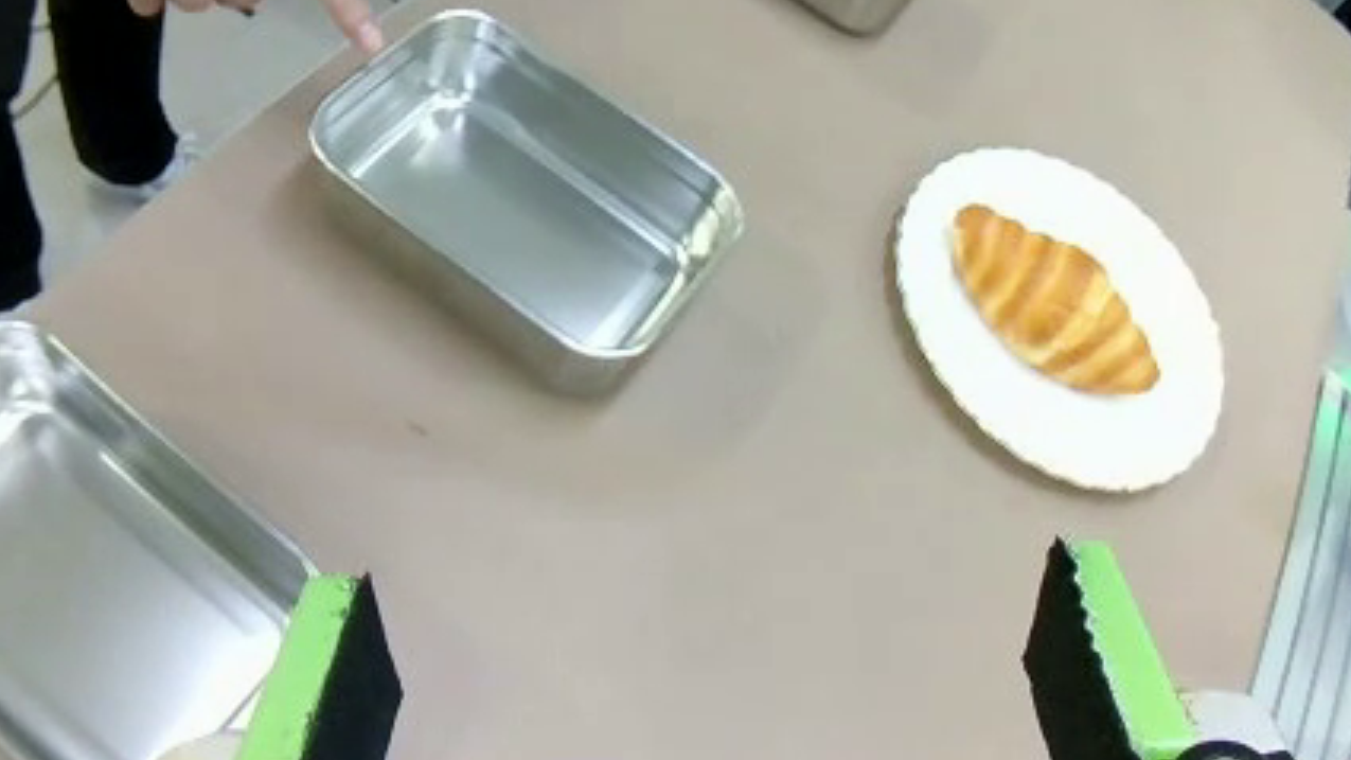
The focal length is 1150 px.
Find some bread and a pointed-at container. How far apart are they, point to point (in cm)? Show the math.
Bread: pixel (1053, 297), depth ≈ 59.5 cm
Pointed-at container: pixel (526, 189), depth ≈ 57.7 cm
Gap across the image ≈ 28.7 cm
Depth gap = 59.5 - 57.7 = 1.8 cm
Total distance = √(gap across the image² + depth gap²) = √(28.7² + 1.8²) = 28.8 cm
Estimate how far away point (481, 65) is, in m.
0.57
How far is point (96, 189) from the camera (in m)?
1.52
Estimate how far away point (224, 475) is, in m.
0.46
